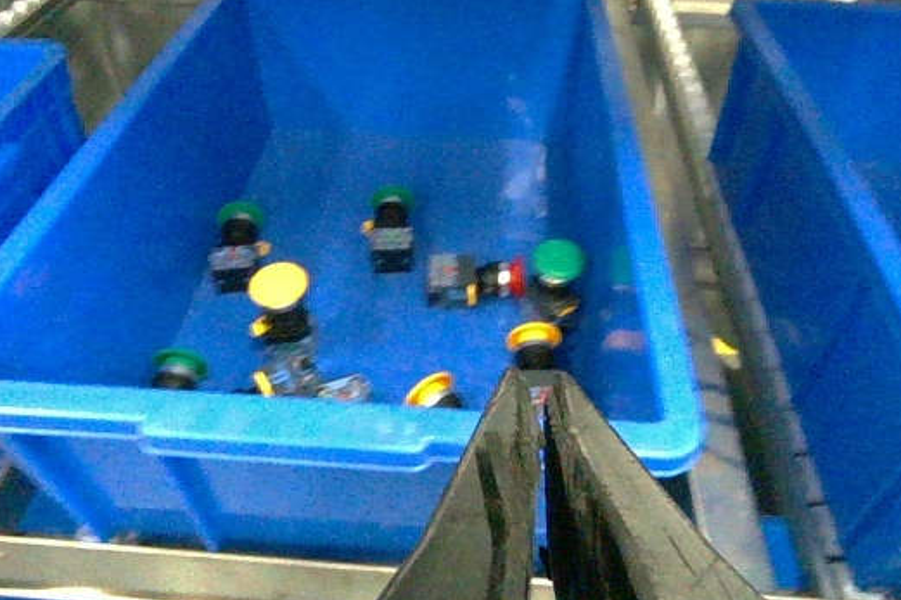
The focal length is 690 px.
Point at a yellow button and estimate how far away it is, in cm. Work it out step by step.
Position in the image: (277, 286)
Edge pixels: (248, 287), (308, 287)
Size in the image = 308 - 248 = 60 px
Real size ~ 4.6 cm
Distance = focal length * real size / size in the image = 690 * 4.6 / 60 = 52.9 cm
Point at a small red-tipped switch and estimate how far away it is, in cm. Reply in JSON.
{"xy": [479, 280], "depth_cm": 56.7}
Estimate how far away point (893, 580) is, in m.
0.37
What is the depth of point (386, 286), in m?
0.57
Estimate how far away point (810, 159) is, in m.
0.48
